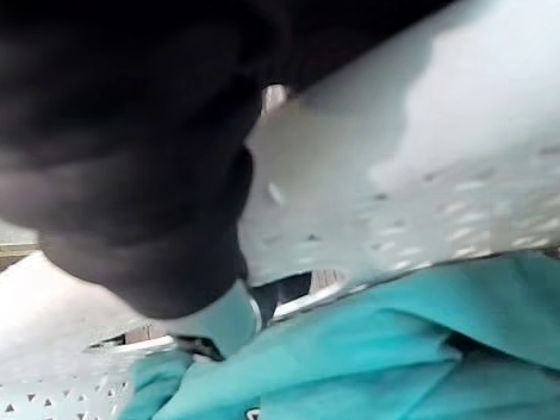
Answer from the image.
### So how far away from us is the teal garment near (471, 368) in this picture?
Estimated at 12.6 cm.

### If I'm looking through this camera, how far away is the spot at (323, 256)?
Approximately 9.5 cm.

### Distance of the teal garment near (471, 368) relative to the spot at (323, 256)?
My estimate is 7.7 cm.

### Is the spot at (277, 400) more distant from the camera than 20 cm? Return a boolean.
false

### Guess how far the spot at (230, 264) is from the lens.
Close to 7.6 cm.

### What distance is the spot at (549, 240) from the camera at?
11.4 cm, roughly.

